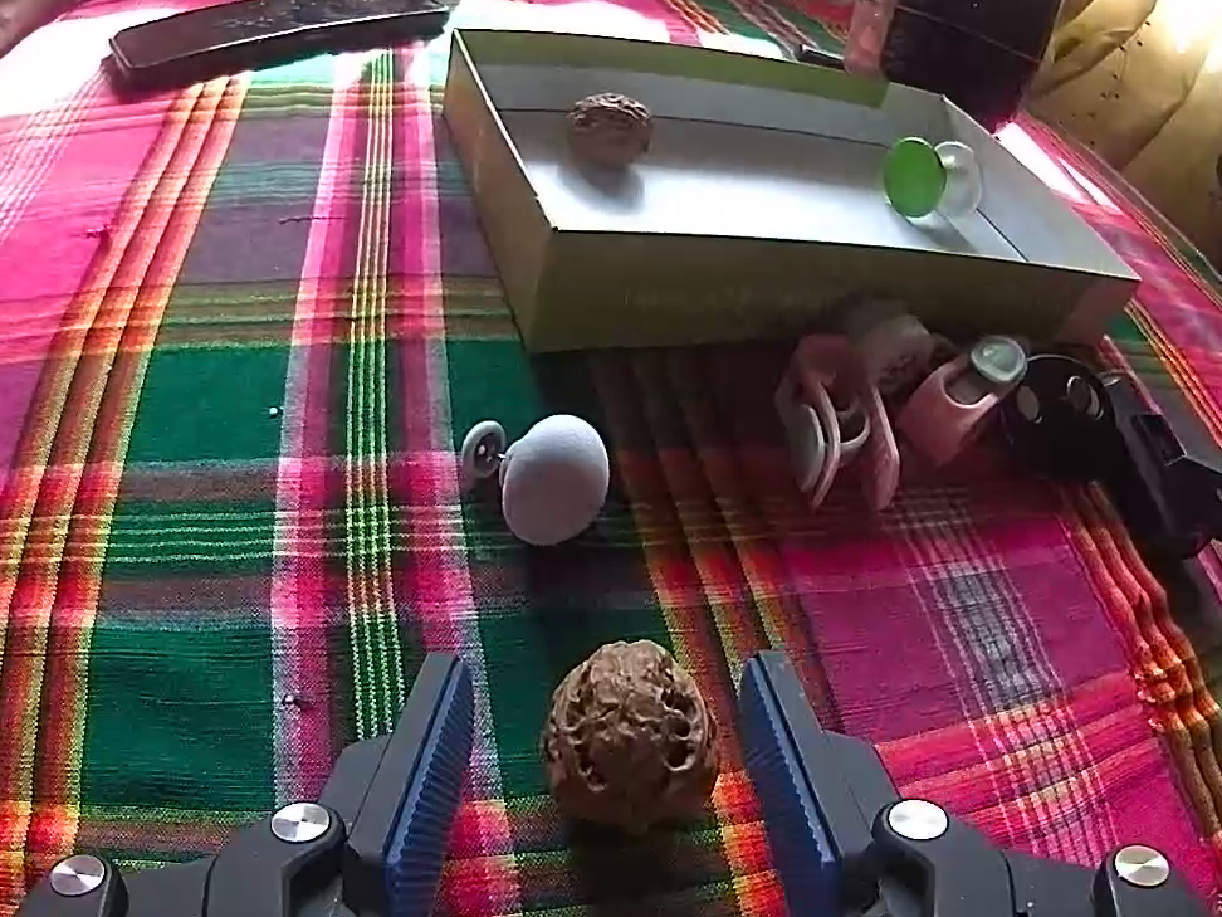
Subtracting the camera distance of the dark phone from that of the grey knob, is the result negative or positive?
Negative
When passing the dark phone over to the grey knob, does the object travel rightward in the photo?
Yes
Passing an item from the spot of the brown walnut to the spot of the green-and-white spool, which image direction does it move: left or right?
Right
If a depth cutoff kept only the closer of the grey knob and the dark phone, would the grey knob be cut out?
No
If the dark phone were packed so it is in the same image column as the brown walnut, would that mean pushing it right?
Yes
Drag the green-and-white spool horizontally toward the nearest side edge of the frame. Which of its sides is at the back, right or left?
Left
